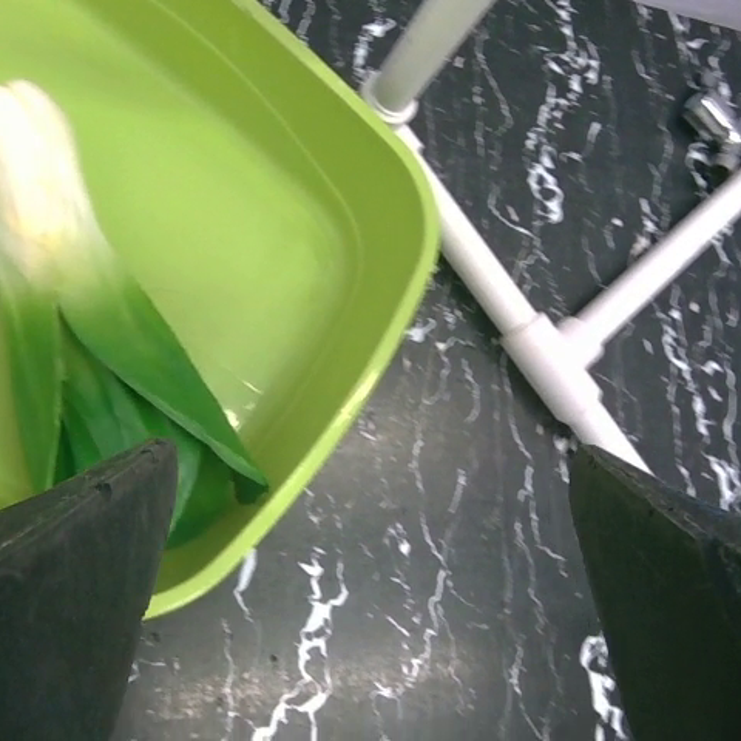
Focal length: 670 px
the green-white leafy vegetable located at (111, 392) left or right of hand: Left
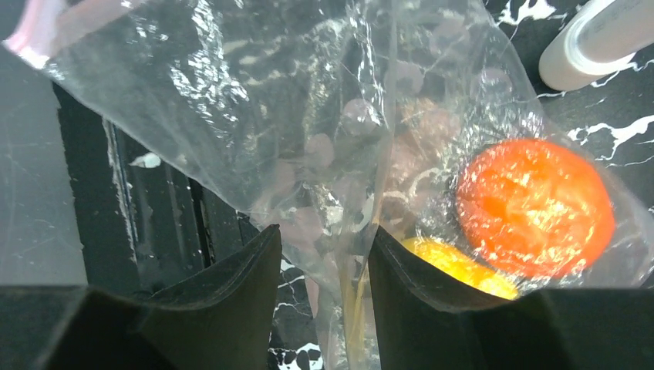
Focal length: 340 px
the white plastic pipe located at (595, 45) left or right of hand: Right
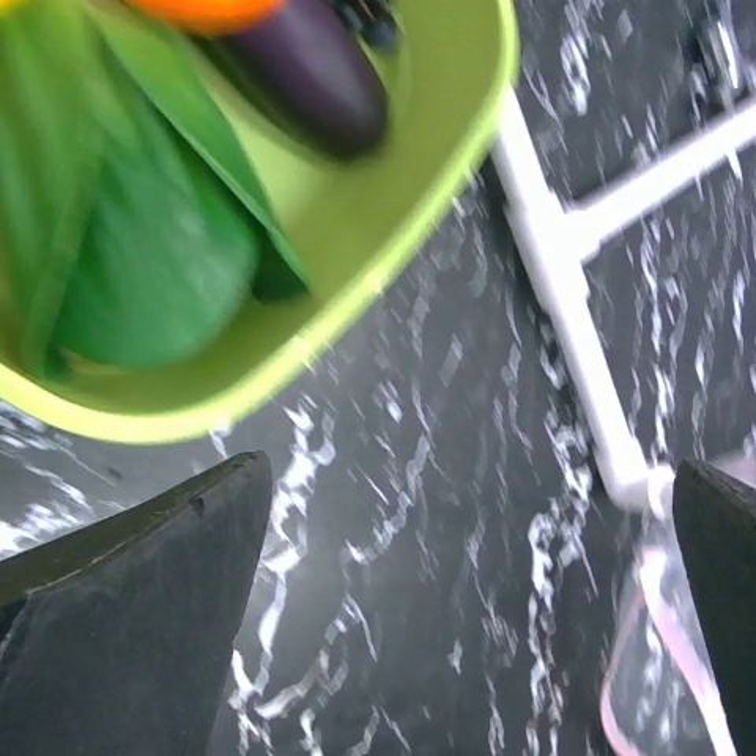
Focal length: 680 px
the eggplant located at (298, 59) left or right of hand: Left
